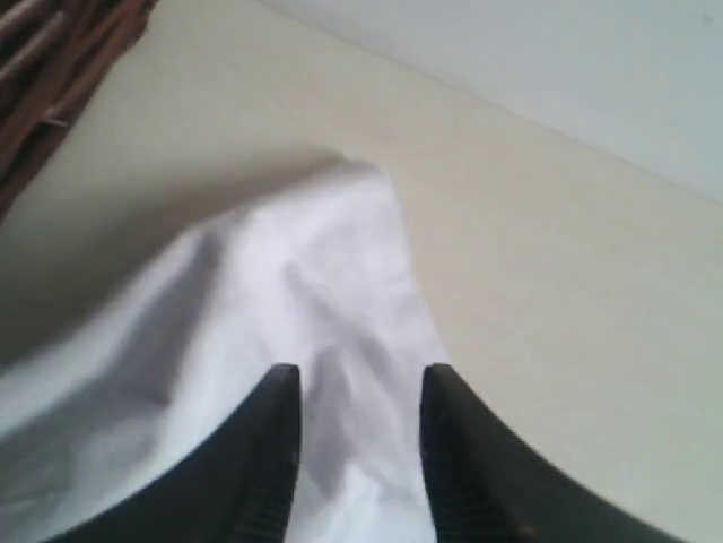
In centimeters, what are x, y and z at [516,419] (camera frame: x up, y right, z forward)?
(-6.6, 6.0, 21.6)

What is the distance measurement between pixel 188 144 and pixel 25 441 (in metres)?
0.105

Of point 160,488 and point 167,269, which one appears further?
point 167,269

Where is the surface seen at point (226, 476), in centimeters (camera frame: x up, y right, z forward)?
(-3.1, -1.8, 7.5)

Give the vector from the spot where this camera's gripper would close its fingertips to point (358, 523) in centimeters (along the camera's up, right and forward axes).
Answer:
(-6.0, 0.0, 6.7)

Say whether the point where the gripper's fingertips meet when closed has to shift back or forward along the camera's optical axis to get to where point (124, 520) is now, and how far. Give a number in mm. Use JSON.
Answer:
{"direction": "back", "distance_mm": 57}

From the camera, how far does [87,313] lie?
0.175m

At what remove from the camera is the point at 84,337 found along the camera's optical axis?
6.73 inches

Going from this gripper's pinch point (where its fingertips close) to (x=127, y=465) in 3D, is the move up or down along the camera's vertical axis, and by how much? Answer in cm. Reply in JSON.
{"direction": "down", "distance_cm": 3.2}

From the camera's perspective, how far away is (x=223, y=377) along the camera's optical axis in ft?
0.603

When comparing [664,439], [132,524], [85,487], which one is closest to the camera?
[132,524]

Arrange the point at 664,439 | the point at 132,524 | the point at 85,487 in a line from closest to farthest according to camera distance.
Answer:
the point at 132,524
the point at 85,487
the point at 664,439

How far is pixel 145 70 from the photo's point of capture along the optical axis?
0.206 metres

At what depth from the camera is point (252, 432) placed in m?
0.087

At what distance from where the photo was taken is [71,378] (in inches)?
6.63

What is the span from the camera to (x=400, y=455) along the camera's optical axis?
197mm

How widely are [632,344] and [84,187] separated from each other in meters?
0.225

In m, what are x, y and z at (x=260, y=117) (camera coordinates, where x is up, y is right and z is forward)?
(0.049, -0.038, 0.211)

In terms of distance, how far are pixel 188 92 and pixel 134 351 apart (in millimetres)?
93

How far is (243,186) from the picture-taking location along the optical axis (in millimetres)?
205

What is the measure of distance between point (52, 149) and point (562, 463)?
0.709 feet

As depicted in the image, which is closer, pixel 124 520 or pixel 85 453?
pixel 124 520

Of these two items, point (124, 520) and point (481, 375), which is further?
point (481, 375)

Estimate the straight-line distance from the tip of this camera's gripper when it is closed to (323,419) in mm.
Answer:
77

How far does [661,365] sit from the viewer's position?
245 millimetres

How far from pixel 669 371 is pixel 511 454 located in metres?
0.201

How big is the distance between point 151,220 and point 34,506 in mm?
91
